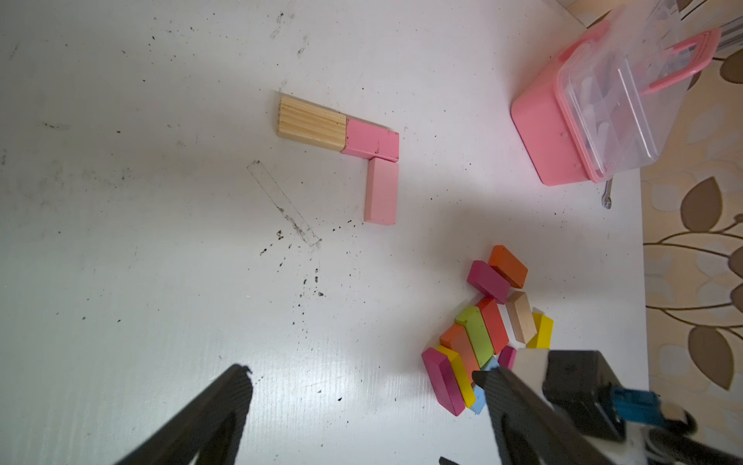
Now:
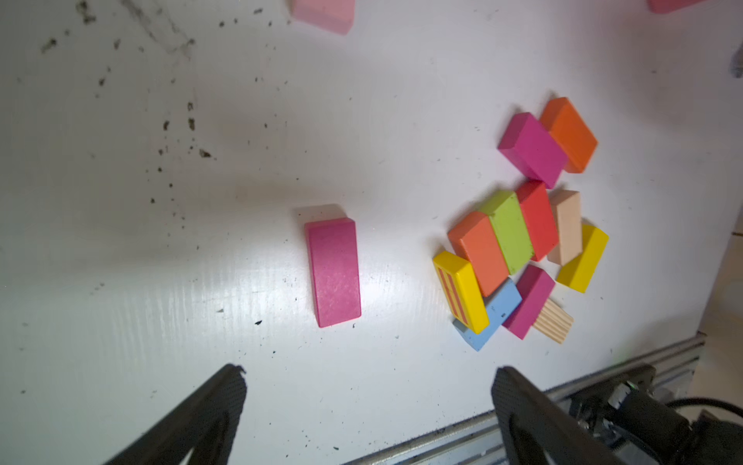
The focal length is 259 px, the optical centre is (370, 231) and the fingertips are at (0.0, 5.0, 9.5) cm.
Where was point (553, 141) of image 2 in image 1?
[498, 272]
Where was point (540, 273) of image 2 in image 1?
[512, 351]
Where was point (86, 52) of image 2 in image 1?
[277, 252]
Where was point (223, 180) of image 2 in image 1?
[328, 308]
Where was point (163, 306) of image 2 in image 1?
[289, 390]
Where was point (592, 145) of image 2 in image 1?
[524, 271]
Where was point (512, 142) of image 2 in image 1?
[473, 277]
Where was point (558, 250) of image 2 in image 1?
[521, 333]
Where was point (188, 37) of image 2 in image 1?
[319, 238]
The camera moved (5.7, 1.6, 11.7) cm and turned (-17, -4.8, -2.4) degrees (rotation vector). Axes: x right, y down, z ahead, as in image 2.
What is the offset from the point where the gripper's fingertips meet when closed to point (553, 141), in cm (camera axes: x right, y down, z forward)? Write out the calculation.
In image 1: (498, 272)
Lens distortion: small, but non-square pixels can throw off triangulation
Depth by eye ≈ 20.3 cm
Right of the camera ≈ 14.4 cm
Down from the camera ≈ -6.6 cm
From the fingertips = (right, down, depth) − fingertips = (14.4, -6.6, 20.3) − (0.0, 5.0, 9.5) = (14.4, -11.6, 10.8) cm
Between the fingers? no
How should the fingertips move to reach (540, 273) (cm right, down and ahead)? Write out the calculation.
In image 1: (512, 351)
Lens distortion: small, but non-square pixels can throw off triangulation
Depth by eye ≈ 23.1 cm
Right of the camera ≈ 15.2 cm
Down from the camera ≈ 3.5 cm
From the fingertips = (right, down, depth) − fingertips = (15.2, 3.5, 23.1) − (0.0, 5.0, 9.5) = (15.2, -1.5, 13.6) cm
Between the fingers? no
